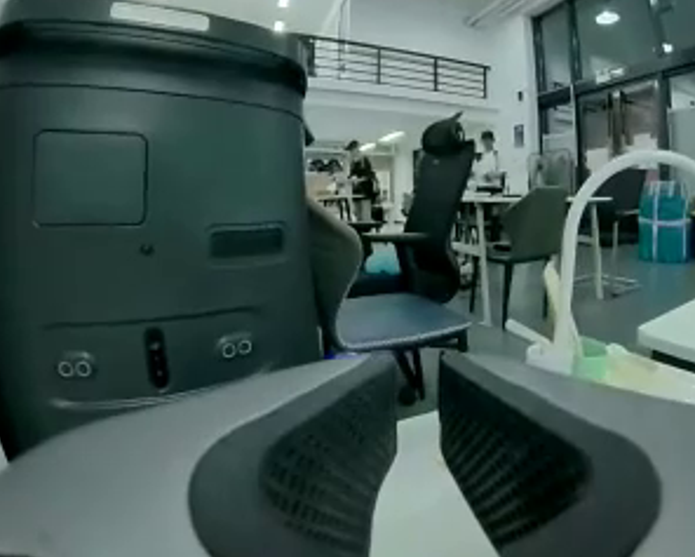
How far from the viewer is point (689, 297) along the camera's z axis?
1.930 metres

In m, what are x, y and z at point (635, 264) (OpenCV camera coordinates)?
(2.866, 0.021, 2.926)

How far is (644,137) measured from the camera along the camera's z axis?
3471mm

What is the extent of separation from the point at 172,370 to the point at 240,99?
412 mm

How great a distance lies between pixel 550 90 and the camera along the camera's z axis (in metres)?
4.608

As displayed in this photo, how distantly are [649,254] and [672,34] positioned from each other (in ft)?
9.946

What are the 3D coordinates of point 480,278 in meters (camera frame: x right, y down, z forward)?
(0.763, 0.022, 1.998)

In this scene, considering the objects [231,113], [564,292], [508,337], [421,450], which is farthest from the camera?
[508,337]

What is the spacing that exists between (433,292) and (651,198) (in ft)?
10.669

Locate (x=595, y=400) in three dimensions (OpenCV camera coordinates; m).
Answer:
(0.051, 0.029, 0.067)

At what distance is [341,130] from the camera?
5534mm

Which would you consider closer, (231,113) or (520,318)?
(231,113)

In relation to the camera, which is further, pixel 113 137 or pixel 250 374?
pixel 250 374

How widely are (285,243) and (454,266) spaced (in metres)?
0.962

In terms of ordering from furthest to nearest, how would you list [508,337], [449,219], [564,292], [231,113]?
[508,337] → [449,219] → [231,113] → [564,292]

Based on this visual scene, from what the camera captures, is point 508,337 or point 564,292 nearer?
point 564,292

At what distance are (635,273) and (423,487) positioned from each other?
3.348 meters

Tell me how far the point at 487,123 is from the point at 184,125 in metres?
6.549

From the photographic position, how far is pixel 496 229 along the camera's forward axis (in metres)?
2.001

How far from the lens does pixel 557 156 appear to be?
15.654 ft

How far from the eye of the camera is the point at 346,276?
2.573ft

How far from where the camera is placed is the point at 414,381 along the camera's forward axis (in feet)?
4.516

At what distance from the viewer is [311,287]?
68.2 centimetres
